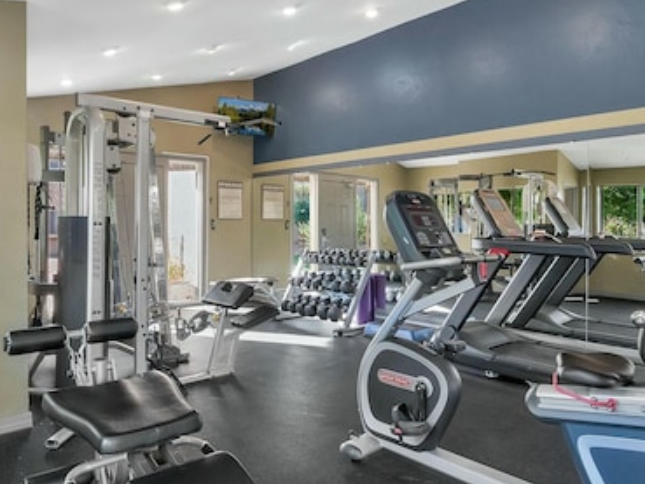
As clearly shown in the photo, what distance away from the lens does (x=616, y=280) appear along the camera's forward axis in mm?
5465

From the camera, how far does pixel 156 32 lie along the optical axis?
4002 millimetres

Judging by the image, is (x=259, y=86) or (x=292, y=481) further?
(x=259, y=86)

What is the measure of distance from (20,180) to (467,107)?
3.98m

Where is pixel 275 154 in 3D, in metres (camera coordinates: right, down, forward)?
(-0.66, -1.20, 7.17)

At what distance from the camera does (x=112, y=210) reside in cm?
320

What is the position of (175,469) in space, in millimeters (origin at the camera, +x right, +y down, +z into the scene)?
(-356, 545, 1267)

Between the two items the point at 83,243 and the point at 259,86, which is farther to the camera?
the point at 259,86

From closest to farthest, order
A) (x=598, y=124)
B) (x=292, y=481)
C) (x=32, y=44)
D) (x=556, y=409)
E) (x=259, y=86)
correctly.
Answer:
(x=556, y=409) < (x=292, y=481) < (x=32, y=44) < (x=598, y=124) < (x=259, y=86)

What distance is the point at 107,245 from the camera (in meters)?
2.74

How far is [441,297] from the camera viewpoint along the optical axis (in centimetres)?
259

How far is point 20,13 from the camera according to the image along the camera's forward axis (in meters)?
2.89

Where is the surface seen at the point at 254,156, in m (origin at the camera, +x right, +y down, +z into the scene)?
(-0.99, -1.23, 7.45)

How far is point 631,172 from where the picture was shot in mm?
4710

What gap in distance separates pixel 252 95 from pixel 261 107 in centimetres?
45

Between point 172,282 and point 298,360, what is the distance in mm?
2447

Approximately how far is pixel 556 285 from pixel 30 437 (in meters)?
4.13

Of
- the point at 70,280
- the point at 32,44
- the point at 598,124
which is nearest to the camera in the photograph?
the point at 70,280

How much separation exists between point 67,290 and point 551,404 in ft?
8.40

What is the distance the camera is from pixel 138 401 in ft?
5.07

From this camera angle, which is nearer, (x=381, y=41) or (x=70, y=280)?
(x=70, y=280)

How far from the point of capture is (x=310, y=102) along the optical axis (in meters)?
6.63

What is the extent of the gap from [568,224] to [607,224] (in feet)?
1.18
